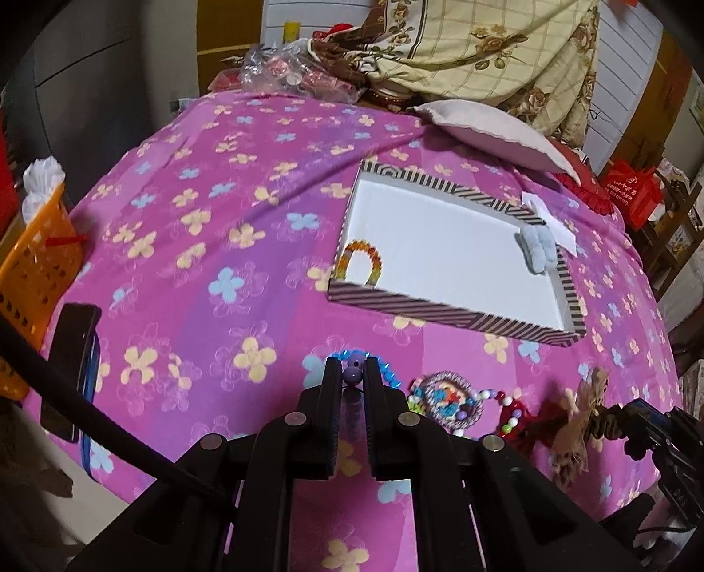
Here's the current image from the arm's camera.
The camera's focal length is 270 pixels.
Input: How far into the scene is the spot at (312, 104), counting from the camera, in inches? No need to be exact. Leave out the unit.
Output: 24
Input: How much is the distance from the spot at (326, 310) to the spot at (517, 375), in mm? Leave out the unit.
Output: 224
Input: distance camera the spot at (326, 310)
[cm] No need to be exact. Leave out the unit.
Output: 27
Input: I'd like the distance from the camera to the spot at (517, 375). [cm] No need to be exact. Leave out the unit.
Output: 25
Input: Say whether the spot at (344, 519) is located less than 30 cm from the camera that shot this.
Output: Yes
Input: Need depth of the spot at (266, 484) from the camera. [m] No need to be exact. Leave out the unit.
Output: 0.05
